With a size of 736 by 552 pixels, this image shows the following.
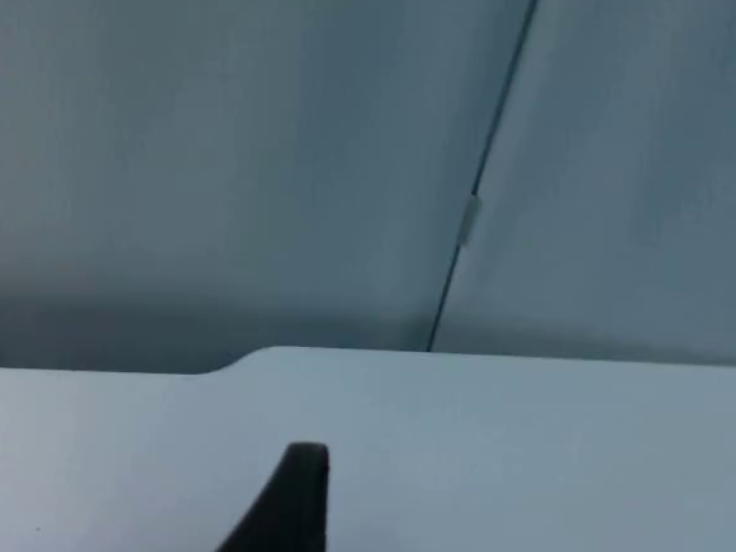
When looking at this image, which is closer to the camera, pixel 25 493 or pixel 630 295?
pixel 25 493

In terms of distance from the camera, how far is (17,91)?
470 mm

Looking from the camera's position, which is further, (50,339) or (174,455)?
(50,339)

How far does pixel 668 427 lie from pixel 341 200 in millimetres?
294

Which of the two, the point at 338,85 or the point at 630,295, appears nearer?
the point at 338,85

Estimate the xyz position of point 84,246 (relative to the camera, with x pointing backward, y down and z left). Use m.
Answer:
(-0.557, -0.021, 0.204)

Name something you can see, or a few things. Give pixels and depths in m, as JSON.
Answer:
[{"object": "grey partition wall", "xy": [208, 157], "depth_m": 0.505}]

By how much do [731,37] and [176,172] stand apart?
1.138ft

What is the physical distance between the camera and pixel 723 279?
0.584m

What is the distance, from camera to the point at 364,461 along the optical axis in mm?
523

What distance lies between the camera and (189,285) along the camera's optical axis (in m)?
0.587

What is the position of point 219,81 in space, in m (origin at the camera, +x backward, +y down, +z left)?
(-0.468, -0.117, 0.089)

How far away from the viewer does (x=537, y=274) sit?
0.584 m

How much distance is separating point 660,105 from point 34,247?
43.2cm

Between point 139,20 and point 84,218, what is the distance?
159 millimetres

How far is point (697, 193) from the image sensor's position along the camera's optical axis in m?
0.527

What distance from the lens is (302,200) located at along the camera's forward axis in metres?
0.532

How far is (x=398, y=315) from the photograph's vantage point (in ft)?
2.022
